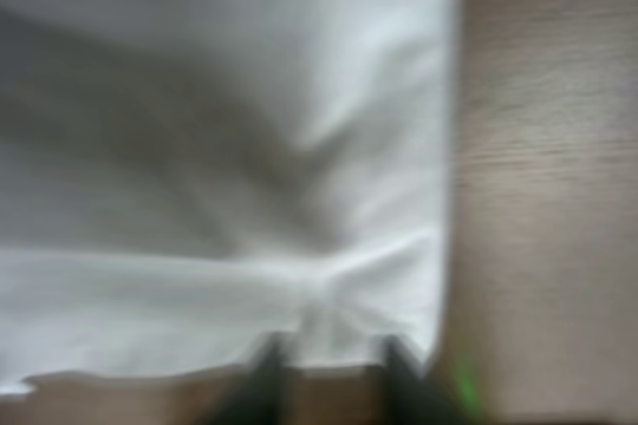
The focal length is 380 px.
In the gripper's frame of reference, is the white fabric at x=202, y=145 up or down from the jaws' axis, and how much? I need it in mm. Answer in a sentence.
From the hand camera's perspective, the white fabric is offset from the gripper centerline by 44 millimeters up.
Give the lateral move that would center the gripper on the white fabric. I need it in mm. Answer in a sentence.
Measured left/right from the fingertips, the white fabric sits 35 millimeters left.
What is the projected distance from the fingertips to the white fabric along the approach direction? I need it in mm. Answer in a sentence.
To be level with the white fabric, the gripper must still advance 29 millimeters.
